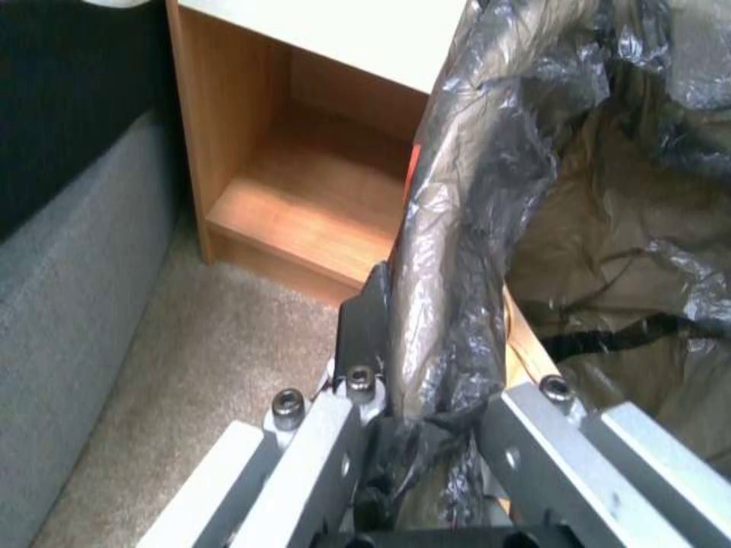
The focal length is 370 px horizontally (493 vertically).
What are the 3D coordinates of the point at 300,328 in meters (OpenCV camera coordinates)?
(-0.083, 0.050, 0.493)

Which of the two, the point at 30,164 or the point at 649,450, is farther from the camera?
the point at 30,164

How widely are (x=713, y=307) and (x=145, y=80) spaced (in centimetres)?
44.5

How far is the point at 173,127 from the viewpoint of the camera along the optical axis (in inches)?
17.60

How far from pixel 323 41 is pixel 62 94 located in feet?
0.645

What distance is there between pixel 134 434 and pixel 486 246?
16.00 inches

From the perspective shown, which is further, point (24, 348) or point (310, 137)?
point (310, 137)

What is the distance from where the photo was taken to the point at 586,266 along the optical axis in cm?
20.1

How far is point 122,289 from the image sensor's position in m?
0.385

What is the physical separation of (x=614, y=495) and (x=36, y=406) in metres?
0.390

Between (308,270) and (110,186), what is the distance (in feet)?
0.747

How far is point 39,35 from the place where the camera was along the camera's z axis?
0.246 m

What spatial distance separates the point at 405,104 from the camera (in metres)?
0.610

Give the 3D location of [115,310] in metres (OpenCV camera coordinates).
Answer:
(-0.251, 0.024, 0.378)

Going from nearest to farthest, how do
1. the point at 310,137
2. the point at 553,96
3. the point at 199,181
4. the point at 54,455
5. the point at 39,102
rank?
the point at 553,96
the point at 39,102
the point at 54,455
the point at 199,181
the point at 310,137

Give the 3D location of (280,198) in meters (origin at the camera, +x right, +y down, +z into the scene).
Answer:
(-0.114, -0.082, 0.519)

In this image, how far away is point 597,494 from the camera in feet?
0.220

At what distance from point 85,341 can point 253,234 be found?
0.197 metres

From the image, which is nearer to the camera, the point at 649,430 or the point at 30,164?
the point at 649,430

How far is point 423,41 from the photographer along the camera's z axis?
276 mm

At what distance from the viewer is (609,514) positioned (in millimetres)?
64

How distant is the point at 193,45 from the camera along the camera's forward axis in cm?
36.5

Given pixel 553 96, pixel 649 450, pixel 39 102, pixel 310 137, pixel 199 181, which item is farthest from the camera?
pixel 310 137
